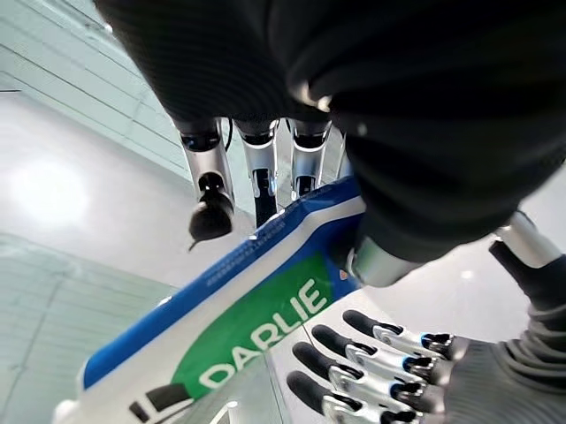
(1) For the surface at (105, 364) and the surface at (542, 273), whose distance to the camera is larger?
Solution: surface at (542, 273)
(2) Is the surface at (205, 396) nearer than 5 cm to the camera or not?
Solution: no
(3) Range to the surface at (427, 353)? Use centimeters. Leave out the unit.
Solution: 20.9
(4) Let me know whether the surface at (333, 226) is farther from the camera than 5 cm.
Solution: yes
